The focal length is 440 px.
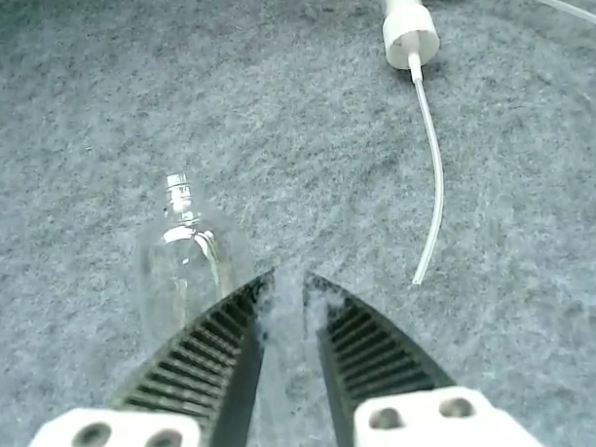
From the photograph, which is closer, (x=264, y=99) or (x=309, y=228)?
(x=309, y=228)

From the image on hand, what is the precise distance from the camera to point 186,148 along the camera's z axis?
20.7cm

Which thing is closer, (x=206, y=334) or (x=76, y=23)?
(x=206, y=334)

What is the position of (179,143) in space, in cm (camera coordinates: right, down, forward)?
(-5.6, -3.8, 20.8)

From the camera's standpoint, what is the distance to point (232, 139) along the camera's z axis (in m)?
0.205

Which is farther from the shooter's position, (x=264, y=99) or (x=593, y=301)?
(x=264, y=99)

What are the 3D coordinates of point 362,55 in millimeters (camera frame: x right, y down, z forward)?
(31, -80, 211)

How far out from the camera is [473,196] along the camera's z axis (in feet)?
0.581

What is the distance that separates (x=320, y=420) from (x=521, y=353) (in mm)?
74

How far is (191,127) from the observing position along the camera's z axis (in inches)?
8.31

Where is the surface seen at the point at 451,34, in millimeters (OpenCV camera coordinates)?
(72, -89, 208)

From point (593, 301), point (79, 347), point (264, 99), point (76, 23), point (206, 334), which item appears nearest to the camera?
point (206, 334)

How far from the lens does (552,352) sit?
0.153 m

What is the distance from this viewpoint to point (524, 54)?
0.198m

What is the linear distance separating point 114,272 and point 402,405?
148 millimetres

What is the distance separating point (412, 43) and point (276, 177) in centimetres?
8.4

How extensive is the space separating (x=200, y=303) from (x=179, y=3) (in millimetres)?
169

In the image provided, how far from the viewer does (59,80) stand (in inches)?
9.27

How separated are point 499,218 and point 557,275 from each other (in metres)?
0.029

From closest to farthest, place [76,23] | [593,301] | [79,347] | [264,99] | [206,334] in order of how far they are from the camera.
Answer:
1. [206,334]
2. [593,301]
3. [79,347]
4. [264,99]
5. [76,23]

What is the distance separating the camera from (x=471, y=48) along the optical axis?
0.204m

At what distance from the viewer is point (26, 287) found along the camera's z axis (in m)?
0.193

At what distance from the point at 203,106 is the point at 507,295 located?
158 millimetres
